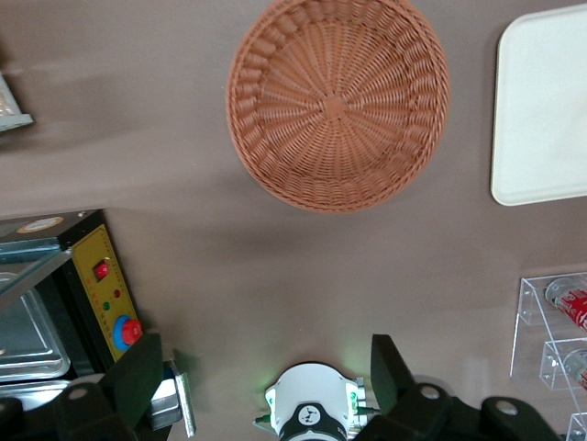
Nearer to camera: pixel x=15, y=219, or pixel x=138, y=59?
Pixel x=138, y=59 is nearer.
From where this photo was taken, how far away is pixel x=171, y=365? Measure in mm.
659 millimetres from the camera.
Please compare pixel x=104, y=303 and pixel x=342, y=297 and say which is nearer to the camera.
Looks like pixel x=104, y=303.
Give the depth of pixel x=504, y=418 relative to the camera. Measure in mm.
Around 91 millimetres.
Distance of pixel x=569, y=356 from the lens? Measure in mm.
About 664 millimetres.
